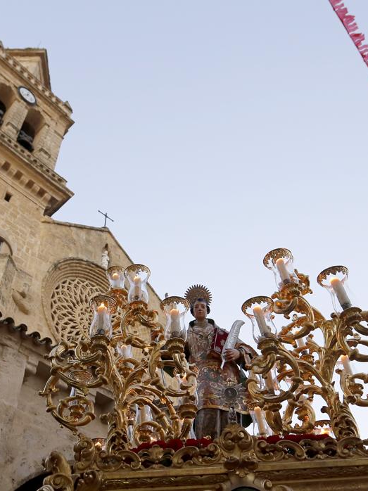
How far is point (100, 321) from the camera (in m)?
4.945
